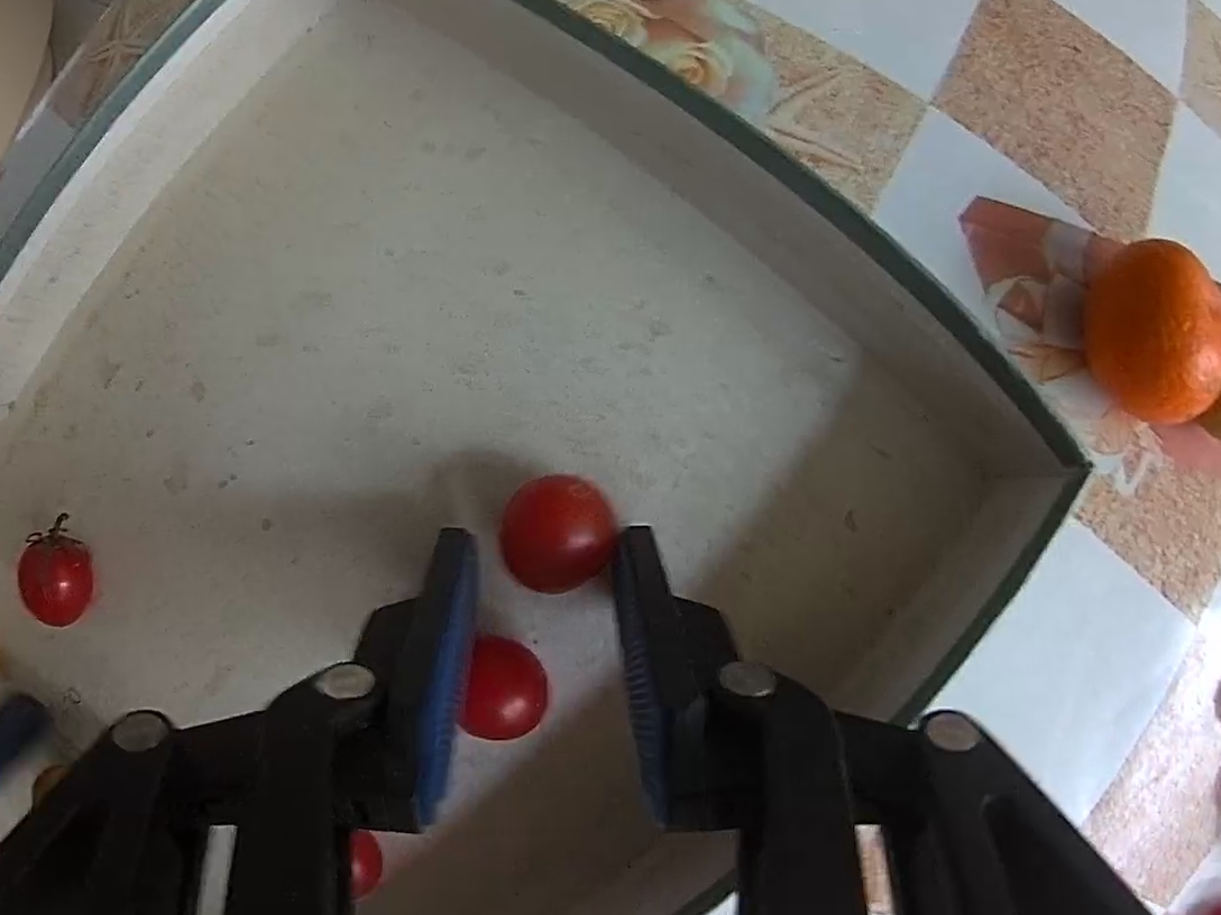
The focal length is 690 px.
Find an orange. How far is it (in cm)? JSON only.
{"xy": [1128, 313], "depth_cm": 9.7}
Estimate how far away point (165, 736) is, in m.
0.06
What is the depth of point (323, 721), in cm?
6.7
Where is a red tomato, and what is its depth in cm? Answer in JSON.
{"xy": [560, 530], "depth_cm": 11.4}
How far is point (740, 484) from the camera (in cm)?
12.7
